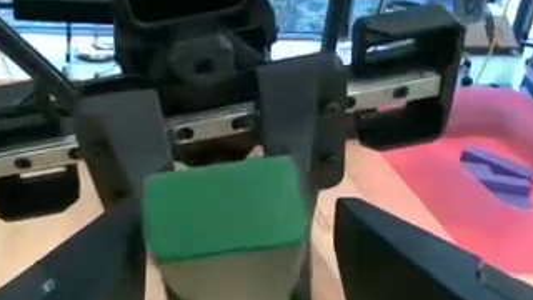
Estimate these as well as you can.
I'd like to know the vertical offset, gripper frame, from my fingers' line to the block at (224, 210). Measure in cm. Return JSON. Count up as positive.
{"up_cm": 1.3}
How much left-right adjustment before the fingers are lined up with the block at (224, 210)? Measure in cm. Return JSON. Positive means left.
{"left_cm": 0.8}
